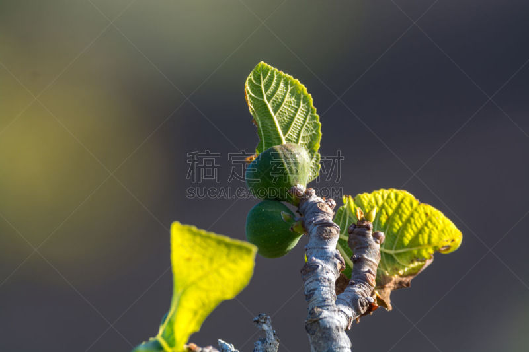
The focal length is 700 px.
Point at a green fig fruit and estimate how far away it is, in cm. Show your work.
Location: (278, 172)
Endpoints: (250, 189), (308, 154)
Size in the image = sqrt((308 - 250)**2 + (189 - 154)**2) = 68 px
True size ~ 2.5 cm
Depth = focal length * true size / size in the image = 700 * 2.5 / 68 = 25.7 cm
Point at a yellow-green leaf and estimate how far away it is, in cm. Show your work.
Location: (401, 236)
Endpoints: (336, 213), (453, 250)
Size in the image = sqrt((453 - 336)**2 + (250 - 213)**2) = 123 px
True size ~ 4.5 cm
Depth = focal length * true size / size in the image = 700 * 4.5 / 123 = 25.6 cm
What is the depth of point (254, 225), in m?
0.267
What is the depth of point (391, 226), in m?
0.262
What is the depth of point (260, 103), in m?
0.274
